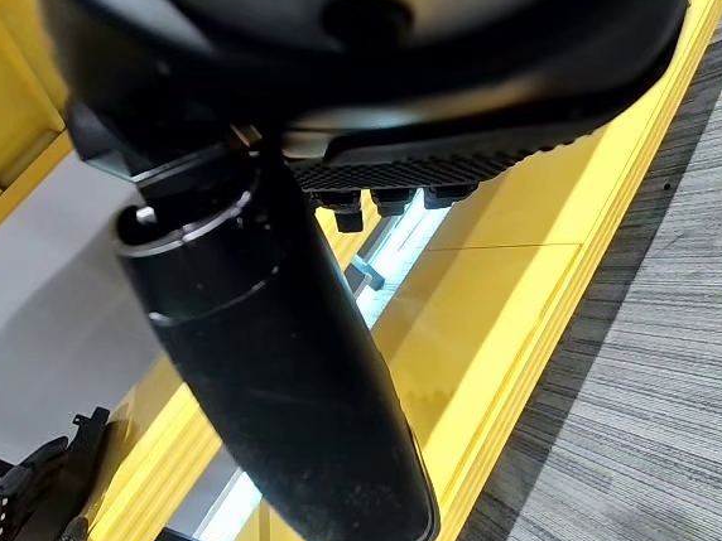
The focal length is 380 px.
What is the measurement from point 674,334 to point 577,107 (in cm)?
75.5

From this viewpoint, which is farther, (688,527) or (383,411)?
(688,527)

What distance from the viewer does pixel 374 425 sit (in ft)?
0.26

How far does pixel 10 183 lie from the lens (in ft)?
1.91

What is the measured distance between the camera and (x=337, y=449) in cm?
7.8

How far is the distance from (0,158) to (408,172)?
2.309 feet

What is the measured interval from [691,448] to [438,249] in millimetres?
601

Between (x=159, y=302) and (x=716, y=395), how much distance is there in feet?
2.42

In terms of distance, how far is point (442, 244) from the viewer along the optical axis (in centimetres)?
98.0

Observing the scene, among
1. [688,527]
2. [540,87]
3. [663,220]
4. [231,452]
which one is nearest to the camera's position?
[540,87]

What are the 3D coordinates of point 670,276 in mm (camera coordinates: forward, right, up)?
(693, 552, -12)

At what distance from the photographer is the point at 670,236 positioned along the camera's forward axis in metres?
0.74

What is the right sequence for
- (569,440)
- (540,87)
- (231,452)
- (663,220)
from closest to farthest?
1. (540,87)
2. (231,452)
3. (569,440)
4. (663,220)

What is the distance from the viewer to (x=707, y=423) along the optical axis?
20.72 inches

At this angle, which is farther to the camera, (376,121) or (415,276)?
(415,276)

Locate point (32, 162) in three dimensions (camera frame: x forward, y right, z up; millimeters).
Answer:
(582, -515, 170)

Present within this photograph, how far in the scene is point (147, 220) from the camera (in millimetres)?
61

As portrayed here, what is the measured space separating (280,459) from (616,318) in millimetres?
809

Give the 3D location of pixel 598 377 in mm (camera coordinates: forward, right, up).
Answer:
(673, 416, -188)

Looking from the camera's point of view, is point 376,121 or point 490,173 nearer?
point 376,121

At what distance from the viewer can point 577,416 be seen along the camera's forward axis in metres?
0.66

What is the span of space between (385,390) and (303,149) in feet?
0.17

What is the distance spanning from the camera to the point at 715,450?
502 millimetres
